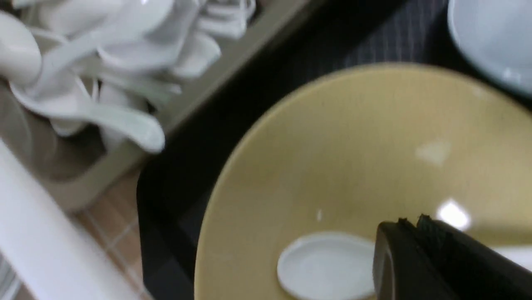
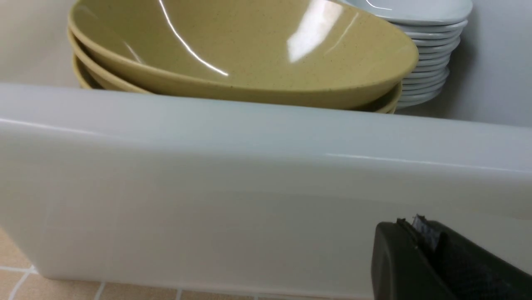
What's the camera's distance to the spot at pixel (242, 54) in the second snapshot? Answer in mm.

Around 337 millimetres.

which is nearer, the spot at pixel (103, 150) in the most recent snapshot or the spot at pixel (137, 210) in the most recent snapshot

The spot at pixel (103, 150) in the most recent snapshot is closest.

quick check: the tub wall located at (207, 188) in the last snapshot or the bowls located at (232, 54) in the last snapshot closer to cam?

That would be the tub wall.

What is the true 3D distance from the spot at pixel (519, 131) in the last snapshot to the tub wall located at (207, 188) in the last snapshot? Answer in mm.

Roughly 117 millimetres in a straight line.

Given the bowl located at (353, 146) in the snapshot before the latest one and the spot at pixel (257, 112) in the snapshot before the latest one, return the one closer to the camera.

The closer one is the bowl located at (353, 146) in the snapshot before the latest one.

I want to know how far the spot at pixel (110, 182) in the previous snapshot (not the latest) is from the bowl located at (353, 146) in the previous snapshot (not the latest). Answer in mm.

Best guess: 154 millimetres.

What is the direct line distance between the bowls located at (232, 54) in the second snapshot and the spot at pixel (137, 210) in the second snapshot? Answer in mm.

It comes to 211 millimetres.

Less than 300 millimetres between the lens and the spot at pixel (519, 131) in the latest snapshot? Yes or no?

Yes.

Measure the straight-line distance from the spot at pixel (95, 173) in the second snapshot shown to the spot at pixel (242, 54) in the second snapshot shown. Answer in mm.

Just about 231 millimetres.

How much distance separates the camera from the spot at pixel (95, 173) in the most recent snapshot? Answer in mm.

Maybe 130 millimetres.

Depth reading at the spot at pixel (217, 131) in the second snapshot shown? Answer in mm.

It's roughly 125 millimetres from the lens.

